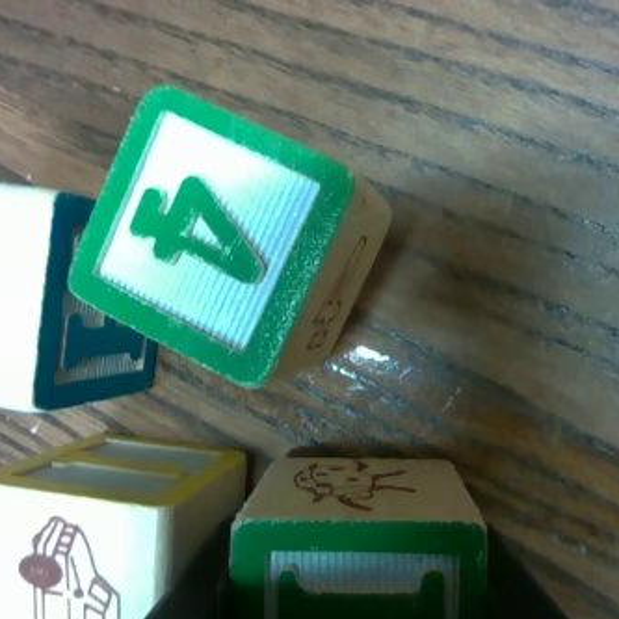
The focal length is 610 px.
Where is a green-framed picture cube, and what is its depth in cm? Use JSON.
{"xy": [237, 231], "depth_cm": 7.2}
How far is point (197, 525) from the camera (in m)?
0.086
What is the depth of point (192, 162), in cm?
7.3
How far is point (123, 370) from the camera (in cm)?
9.8
